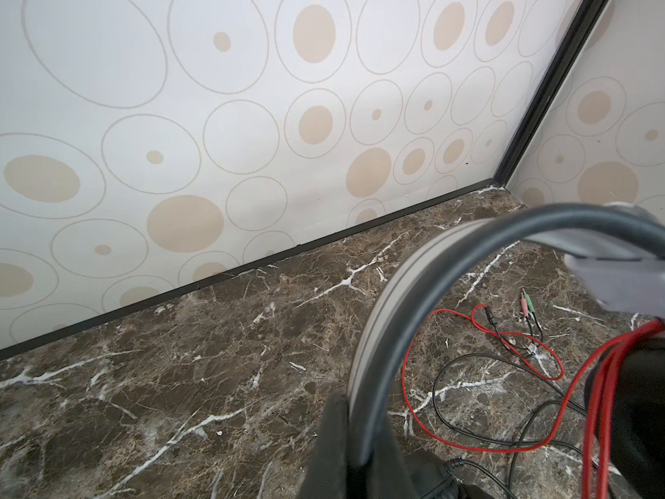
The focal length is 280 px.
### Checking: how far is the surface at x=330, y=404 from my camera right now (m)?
0.087 m

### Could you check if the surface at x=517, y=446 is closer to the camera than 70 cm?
Yes

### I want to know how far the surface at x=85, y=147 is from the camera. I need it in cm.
34.1 cm

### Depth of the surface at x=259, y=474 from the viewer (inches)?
13.3 in

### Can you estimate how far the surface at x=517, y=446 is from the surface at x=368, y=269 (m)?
0.323 m

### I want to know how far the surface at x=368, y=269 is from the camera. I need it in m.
0.526 m

